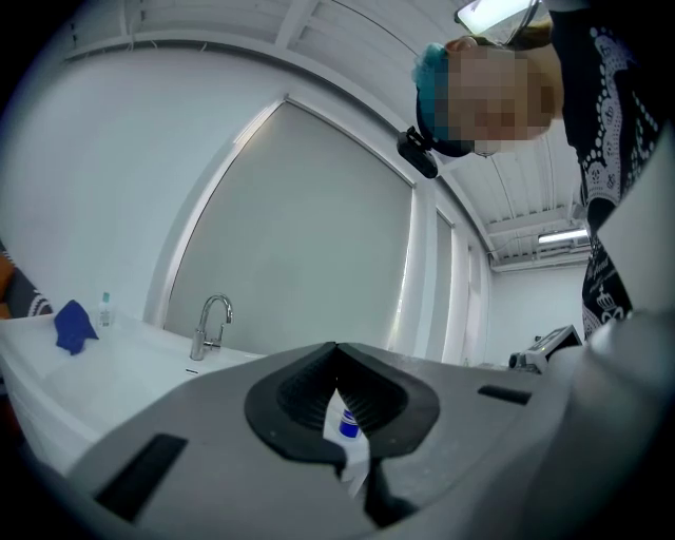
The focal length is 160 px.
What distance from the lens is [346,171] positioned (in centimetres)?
116.8

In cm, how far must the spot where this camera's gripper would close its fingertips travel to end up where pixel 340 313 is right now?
93.8

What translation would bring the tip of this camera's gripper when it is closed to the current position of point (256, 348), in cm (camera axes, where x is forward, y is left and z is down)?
(61.8, 42.1, 37.1)

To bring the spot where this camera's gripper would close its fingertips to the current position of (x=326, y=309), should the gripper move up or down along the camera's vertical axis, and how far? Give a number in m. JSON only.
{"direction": "down", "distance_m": 0.208}

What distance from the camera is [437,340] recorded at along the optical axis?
1632 mm

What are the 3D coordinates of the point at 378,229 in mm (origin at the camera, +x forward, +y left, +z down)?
(1274, -349, -316)

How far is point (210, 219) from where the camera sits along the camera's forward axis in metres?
0.676

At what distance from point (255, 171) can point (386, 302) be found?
4.326ft

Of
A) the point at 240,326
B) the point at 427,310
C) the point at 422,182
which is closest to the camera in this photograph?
the point at 240,326

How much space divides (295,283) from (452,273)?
2209mm

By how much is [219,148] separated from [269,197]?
1.243ft

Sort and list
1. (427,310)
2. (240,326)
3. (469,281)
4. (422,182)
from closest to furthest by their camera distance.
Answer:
(240,326), (427,310), (422,182), (469,281)

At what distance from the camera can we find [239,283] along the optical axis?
0.730 m

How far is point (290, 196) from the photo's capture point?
2.995 feet

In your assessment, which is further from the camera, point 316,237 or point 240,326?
point 316,237

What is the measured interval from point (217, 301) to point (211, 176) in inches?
25.06

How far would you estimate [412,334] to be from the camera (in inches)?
46.65

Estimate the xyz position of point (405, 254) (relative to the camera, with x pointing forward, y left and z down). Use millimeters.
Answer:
(1438, -661, -121)

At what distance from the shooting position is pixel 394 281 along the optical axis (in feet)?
4.355

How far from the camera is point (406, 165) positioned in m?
1.466

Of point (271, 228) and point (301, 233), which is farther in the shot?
point (301, 233)

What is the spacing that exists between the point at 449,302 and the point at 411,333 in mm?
1151

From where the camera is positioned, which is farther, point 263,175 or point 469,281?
point 469,281

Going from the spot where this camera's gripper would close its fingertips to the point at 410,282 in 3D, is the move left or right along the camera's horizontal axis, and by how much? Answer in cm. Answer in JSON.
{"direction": "right", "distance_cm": 67.3}

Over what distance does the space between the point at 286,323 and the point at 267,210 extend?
0.643 metres

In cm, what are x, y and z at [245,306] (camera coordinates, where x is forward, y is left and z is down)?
(73.0, 45.8, 19.8)

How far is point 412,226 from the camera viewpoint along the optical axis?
5.052 feet
